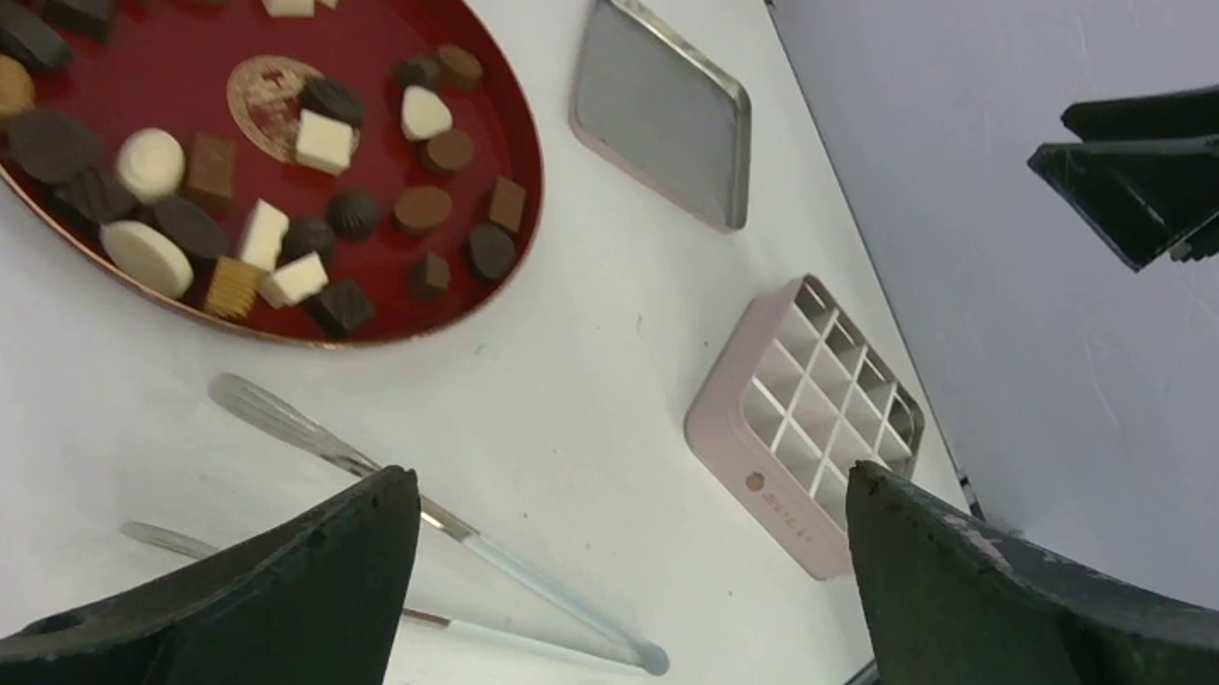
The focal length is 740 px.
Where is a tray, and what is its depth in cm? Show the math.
Pixel: (660, 104)
Edge pixels: (582, 52), (749, 164)
Size in the image = √((749 - 582)² + (164 - 52)²) = 201 px
Real size ≈ 18.6 cm
Distance = focal length × real size / size in the image = 740 × 18.6 / 201 = 68.5 cm
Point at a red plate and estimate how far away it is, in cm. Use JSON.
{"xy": [188, 57], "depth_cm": 38.6}
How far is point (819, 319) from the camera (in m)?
0.615
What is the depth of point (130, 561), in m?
0.306
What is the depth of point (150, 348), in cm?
33.5
